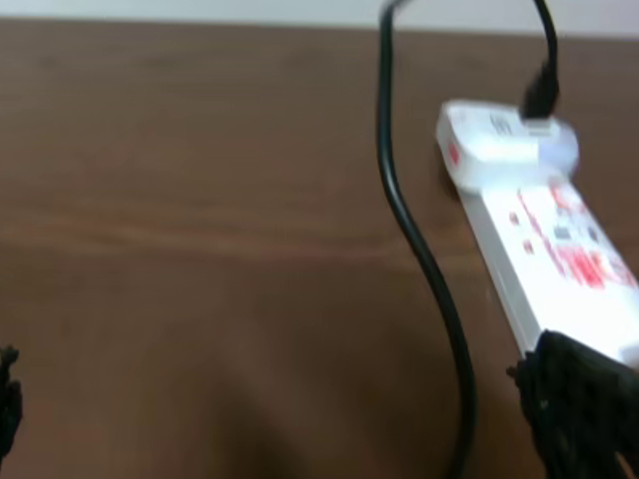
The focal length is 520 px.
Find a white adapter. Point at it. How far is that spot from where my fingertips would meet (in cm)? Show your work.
Where the fingertips would meet: pixel (253, 390), depth ≈ 9.5 cm
White adapter: pixel (570, 292), depth ≈ 24.2 cm
Forward = object depth - fingertip depth = 24.2 - 9.5 = 14.7 cm
Right of the fingertips ≈ 14.8 cm
Down from the fingertips ≈ 0.9 cm
Straight-line distance = √(forward² + right² + down²) = √(14.7² + 14.8² + 0.9²) = 20.9 cm
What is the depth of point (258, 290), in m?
0.278
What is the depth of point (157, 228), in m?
0.315
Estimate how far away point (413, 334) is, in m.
0.255
